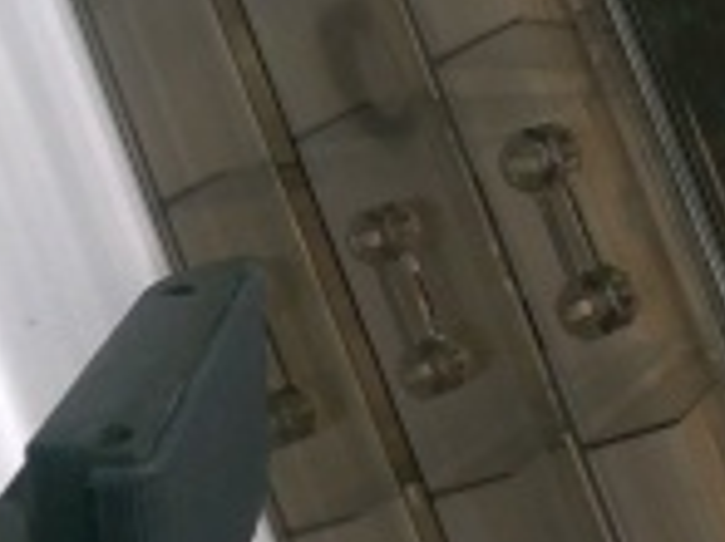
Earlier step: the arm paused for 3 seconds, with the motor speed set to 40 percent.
<question>Depth to the drawer handles @ (406,298), please. (Unit: m) Just the number.</question>
<answer>0.194</answer>
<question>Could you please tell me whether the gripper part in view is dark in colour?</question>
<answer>Yes, it's dark grey.</answer>
<question>Tell me if point (239,253) is farther away than point (643,76). Answer yes or no.</question>
<answer>Yes.</answer>
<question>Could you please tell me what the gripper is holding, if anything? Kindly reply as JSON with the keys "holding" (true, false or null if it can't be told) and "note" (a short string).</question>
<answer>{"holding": false, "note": "No object can be seen held by the visible part of the gripper."}</answer>
<question>What distance is there between the drawer handles @ (406,298) and point (239,253)? (Unit: m) Just the number.</question>
<answer>0.037</answer>
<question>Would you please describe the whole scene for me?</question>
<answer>The view is tilted and a little blurry, showing a brownish-grey cabinet front with panels side by side. Several have dumbbell-shaped handles with shiny round ends. A dark grey gripper part reaches in from the lower left, with a bright white area behind it.</answer>
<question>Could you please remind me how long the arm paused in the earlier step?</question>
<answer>3 seconds.</answer>
<question>Distance from camera: which is greater, point (609,524) or point (36,56)?</question>
<answer>point (36,56)</answer>
